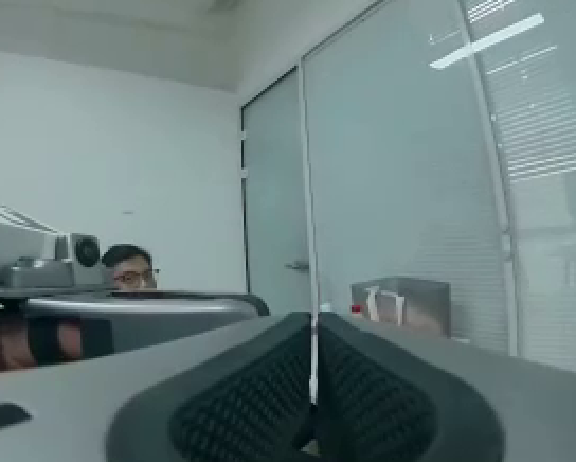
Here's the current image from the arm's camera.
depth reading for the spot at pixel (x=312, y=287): 1.9 m
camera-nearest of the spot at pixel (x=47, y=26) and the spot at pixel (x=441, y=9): the spot at pixel (x=441, y=9)
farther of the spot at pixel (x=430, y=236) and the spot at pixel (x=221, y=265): the spot at pixel (x=221, y=265)
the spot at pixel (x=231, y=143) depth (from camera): 2.6 m
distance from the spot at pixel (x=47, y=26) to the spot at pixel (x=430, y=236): 2.9 m
